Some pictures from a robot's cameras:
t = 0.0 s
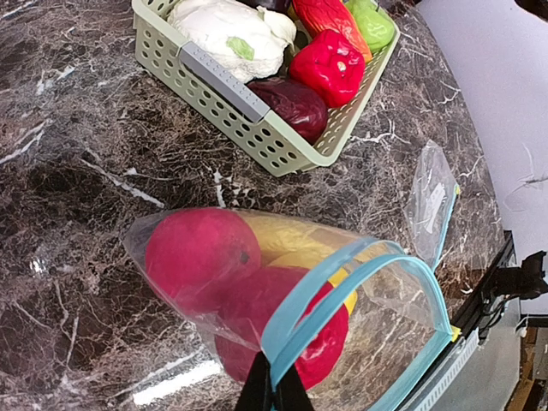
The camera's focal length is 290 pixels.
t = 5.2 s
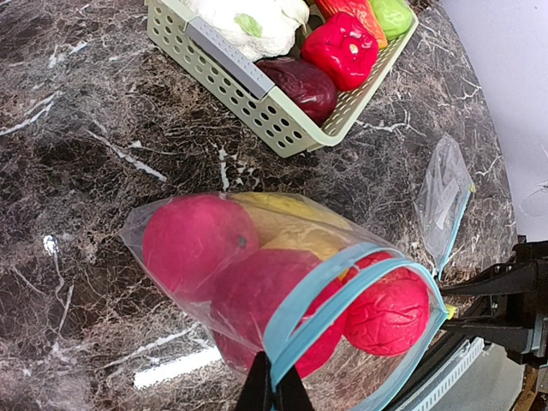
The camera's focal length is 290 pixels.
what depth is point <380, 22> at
approx. 28.0 cm
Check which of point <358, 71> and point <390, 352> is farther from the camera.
point <358, 71>
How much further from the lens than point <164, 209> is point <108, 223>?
approx. 4.8 cm
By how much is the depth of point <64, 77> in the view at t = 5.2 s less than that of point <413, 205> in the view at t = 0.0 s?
18.0 cm
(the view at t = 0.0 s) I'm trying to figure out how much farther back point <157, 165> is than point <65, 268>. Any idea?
approx. 5.0 cm
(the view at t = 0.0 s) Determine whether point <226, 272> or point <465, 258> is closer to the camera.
point <226, 272>
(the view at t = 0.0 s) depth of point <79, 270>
approx. 20.1 cm
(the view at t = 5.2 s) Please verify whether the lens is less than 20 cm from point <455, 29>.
nope
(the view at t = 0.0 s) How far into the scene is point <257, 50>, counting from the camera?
approx. 21.2 cm
